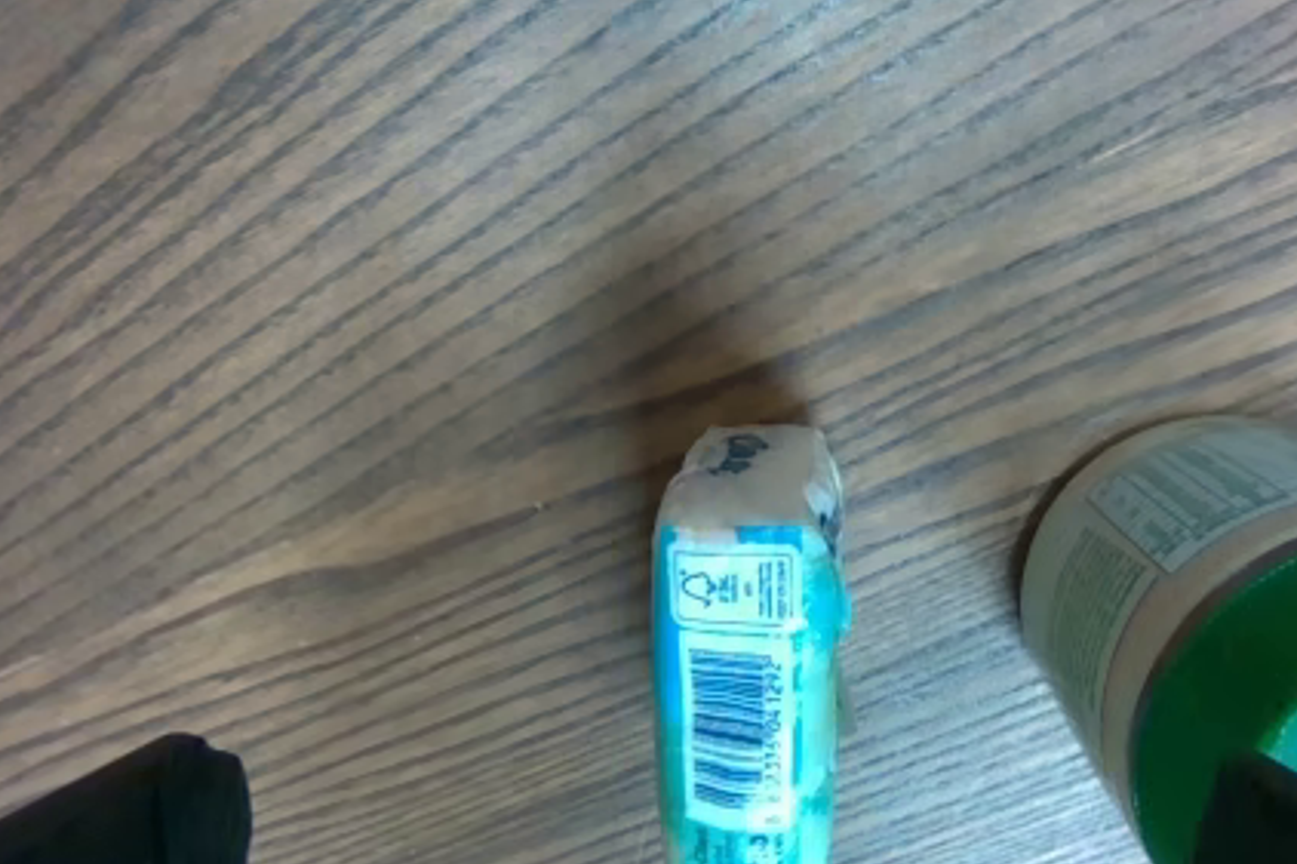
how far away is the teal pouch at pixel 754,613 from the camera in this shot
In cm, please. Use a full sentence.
The teal pouch at pixel 754,613 appears at a camera distance of 13.9 centimeters.
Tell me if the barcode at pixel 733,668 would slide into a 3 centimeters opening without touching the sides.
Yes
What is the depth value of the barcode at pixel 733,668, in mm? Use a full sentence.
The estimated depth of the barcode at pixel 733,668 from the camera is 142 millimeters.
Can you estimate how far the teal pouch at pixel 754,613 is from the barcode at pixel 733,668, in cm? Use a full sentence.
distance from the barcode at pixel 733,668 to the teal pouch at pixel 754,613 is roughly 0.9 centimeters
